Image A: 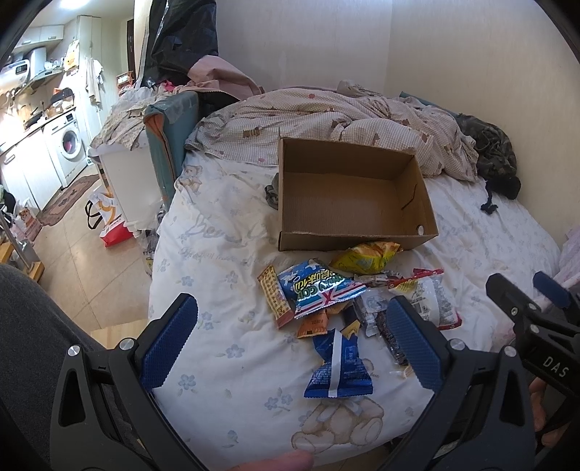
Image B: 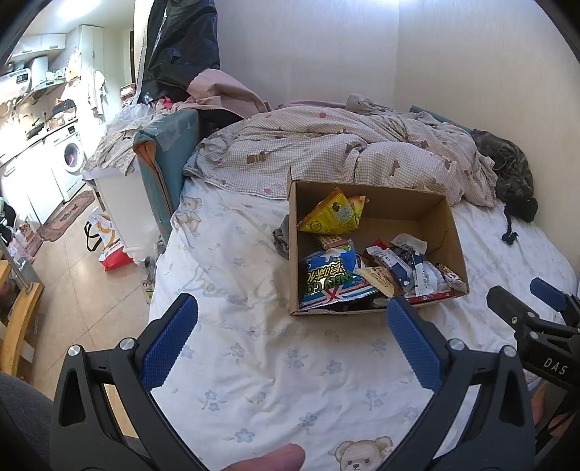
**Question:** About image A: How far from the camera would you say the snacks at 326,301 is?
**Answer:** 26.8 cm.

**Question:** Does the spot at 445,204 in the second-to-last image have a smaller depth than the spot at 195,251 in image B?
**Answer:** No.

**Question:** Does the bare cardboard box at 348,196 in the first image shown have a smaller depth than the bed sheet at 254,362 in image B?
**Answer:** No.

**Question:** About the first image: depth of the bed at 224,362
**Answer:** 23.5 cm.

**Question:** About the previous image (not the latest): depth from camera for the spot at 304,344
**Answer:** 26.5 cm.

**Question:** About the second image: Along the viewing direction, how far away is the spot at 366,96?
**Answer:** 150.3 cm.

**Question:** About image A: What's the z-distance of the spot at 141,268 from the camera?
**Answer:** 85.8 cm.

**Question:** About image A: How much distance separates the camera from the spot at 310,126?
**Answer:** 65.1 cm.

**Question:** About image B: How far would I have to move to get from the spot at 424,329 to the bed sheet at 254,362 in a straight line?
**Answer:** 24.9 cm.

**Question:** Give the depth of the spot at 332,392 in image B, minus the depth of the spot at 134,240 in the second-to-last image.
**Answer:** -73.7 cm.

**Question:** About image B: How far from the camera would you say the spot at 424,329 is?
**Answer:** 7.3 cm.

